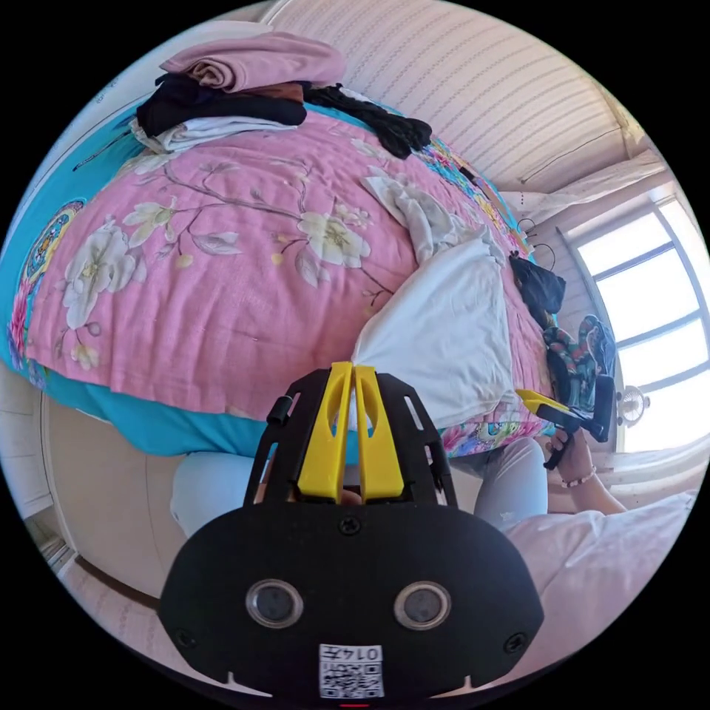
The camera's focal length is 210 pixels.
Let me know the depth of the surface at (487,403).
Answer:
27.7cm.
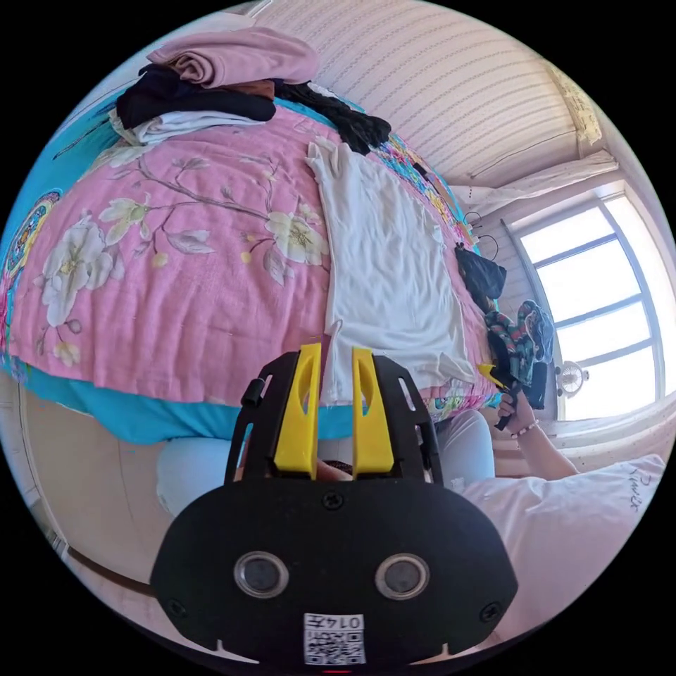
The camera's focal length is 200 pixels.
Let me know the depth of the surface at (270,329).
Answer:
18.2cm.
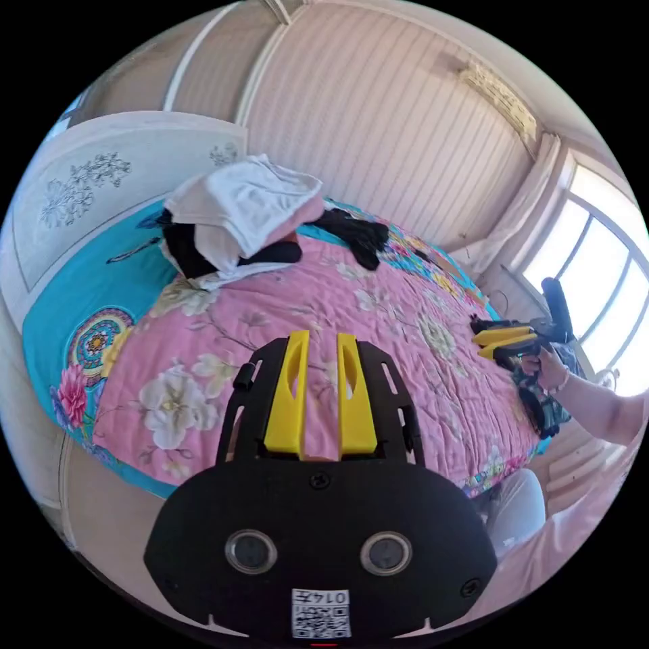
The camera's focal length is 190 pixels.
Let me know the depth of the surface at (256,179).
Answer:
29.2cm.
